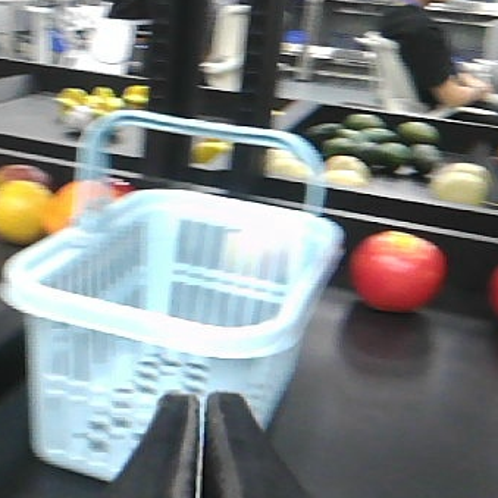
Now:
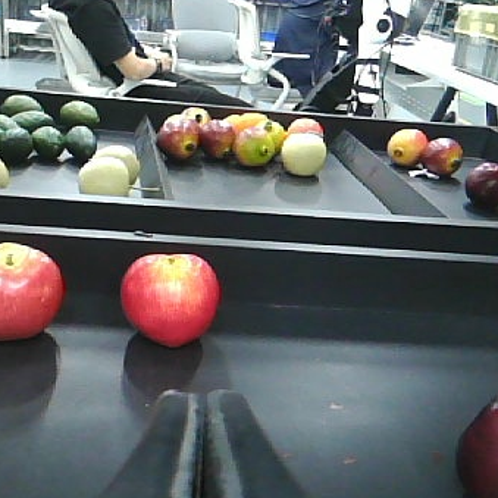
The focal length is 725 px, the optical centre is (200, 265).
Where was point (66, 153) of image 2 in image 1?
[409, 168]
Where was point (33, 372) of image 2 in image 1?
[413, 339]
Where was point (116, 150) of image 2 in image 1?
[466, 166]
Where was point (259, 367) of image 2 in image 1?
out of view
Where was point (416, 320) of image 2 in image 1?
out of view
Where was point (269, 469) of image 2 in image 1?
on the gripper
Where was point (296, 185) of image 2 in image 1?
out of view
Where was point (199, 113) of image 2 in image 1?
out of view
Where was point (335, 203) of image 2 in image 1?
out of view
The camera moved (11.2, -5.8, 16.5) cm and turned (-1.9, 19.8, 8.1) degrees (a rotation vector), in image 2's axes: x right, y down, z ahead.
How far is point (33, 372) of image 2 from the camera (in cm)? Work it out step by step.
In image 1: (413, 339)
Lens distortion: small
Without the rotation = (413, 339) rotated by (1.9, -19.8, -8.1) degrees = (163, 300)
Shift in x = 163 - 33 = 130 px
Pixels from centre = 163 - 200 = -37 px
Depth = (focal length × move right - pixels from centre × move ahead) / shift = (725 × 11.2 - (-37) × 16.5) / 130 = (8120 - (-610.5)) / 130 = 8730.5 / 130 = 67.2 cm
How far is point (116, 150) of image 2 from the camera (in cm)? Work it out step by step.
In image 1: (466, 166)
Lens distortion: small
Without the rotation = (466, 166) rotated by (1.9, -19.8, -8.1) degrees = (189, 130)
Shift in x = 189 - 116 = 73 px
Pixels from centre = 189 - 200 = -11 px
Depth = (focal length × move right - pixels from centre × move ahead) / shift = (725 × 11.2 - (-11) × 16.5) / 73 = (8120 - (-181.5)) / 73 = 8301.5 / 73 = 113.7 cm
